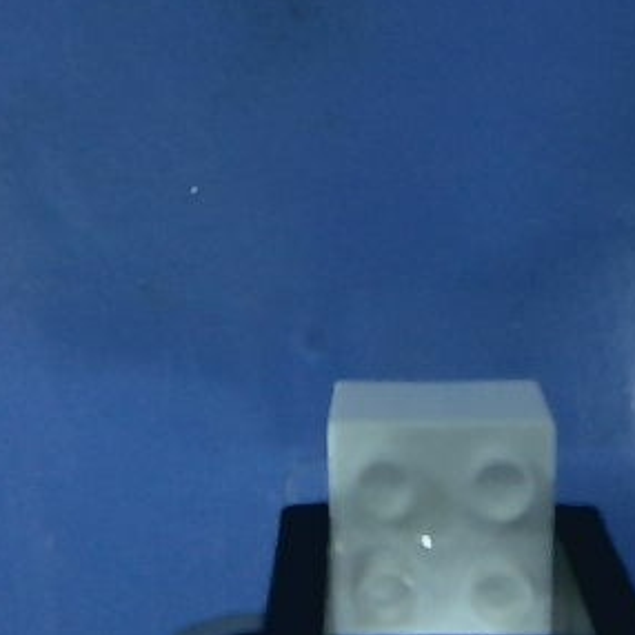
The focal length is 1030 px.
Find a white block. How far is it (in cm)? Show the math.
Location: (440, 465)
Endpoints: (441, 385), (441, 633)
Size in pixels = 633 - 385 = 248 px
Physical size ≈ 3.4 cm
Depth = focal length × physical size / size in pixels = 1030 × 3.4 / 248 = 14.1 cm
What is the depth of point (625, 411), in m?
0.188
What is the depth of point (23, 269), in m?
0.189
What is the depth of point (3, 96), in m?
0.185
